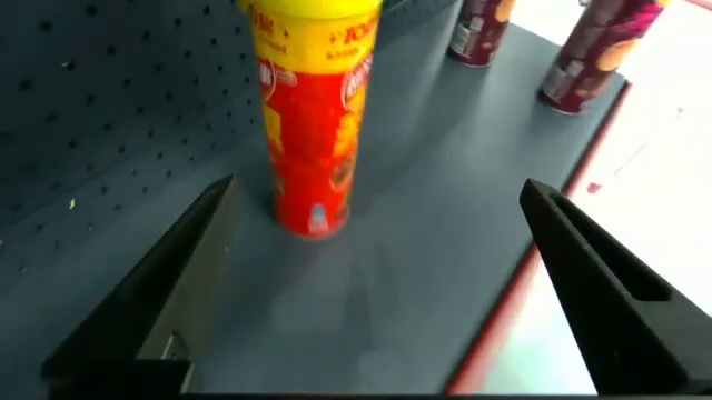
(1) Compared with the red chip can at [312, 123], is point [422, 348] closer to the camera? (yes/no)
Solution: No.
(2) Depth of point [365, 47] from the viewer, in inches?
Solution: 7.3 inches.
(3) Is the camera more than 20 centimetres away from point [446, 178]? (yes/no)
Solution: Yes.
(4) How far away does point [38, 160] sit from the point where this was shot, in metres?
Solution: 0.237 metres.
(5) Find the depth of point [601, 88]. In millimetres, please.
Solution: 430 millimetres.
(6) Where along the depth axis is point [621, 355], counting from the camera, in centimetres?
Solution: 7.8 centimetres.
